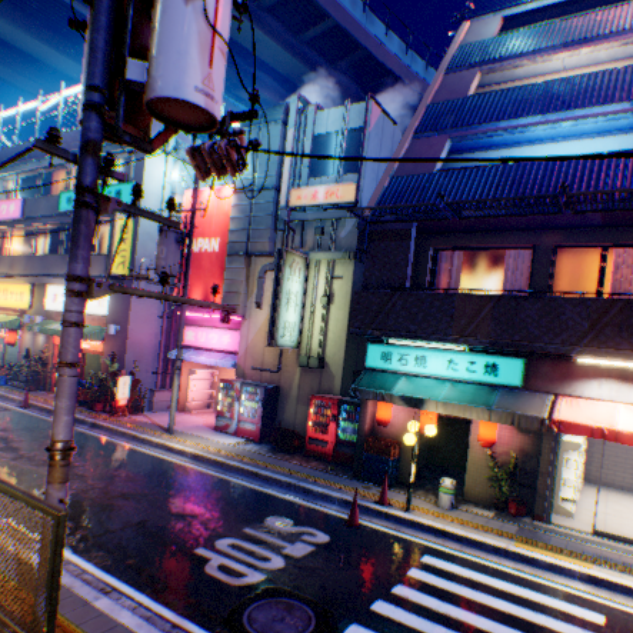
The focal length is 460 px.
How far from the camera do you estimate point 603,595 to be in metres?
7.67

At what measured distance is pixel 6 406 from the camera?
19.7 meters

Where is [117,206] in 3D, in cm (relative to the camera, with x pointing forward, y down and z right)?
(538, -120, -220)

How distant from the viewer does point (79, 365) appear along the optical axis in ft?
16.3

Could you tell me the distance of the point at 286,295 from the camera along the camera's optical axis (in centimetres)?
1607

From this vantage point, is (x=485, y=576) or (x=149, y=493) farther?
(x=149, y=493)

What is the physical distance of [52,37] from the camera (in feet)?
127

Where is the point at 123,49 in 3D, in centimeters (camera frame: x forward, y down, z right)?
(576, -307, -222)

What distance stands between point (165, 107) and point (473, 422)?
10.4 metres

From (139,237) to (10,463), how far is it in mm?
10736

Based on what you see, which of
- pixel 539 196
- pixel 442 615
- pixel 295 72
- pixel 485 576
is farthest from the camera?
pixel 295 72

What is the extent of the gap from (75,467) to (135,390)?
8039 millimetres

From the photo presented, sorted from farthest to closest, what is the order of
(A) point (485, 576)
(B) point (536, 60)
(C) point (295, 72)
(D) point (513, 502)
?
(C) point (295, 72) → (B) point (536, 60) → (D) point (513, 502) → (A) point (485, 576)

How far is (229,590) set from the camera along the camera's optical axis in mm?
6924

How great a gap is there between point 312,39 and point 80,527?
33.9 m

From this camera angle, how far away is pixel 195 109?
17.2ft

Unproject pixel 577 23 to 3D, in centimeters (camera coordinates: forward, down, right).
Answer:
(1493, -921, 834)

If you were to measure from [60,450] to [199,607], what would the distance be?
11.1 feet

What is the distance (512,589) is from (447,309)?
615 cm

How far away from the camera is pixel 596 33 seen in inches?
554

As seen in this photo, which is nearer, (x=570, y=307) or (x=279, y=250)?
(x=570, y=307)

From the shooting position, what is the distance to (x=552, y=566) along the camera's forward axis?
845cm

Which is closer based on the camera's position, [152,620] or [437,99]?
[152,620]
